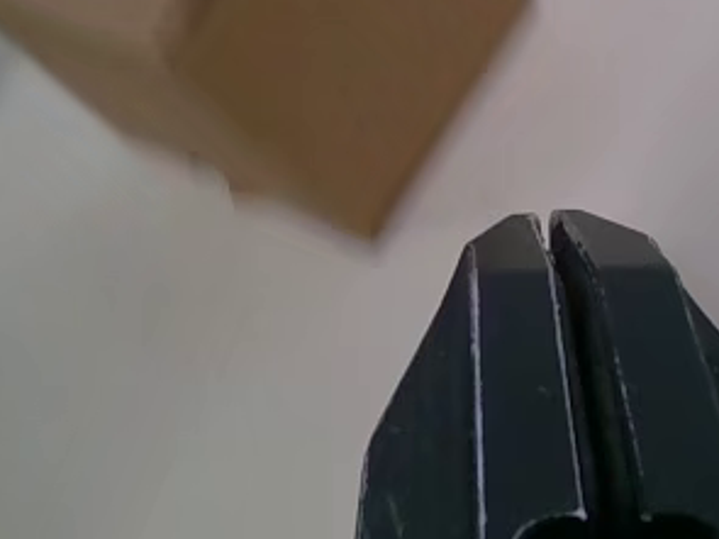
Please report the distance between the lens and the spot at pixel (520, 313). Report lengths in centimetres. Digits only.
7.1
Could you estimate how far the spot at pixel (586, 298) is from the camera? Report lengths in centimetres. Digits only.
7.3
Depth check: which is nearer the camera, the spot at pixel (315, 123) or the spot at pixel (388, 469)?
spot at pixel (388, 469)
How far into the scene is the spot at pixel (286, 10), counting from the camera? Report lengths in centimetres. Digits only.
16.9
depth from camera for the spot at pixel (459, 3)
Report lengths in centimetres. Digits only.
19.3
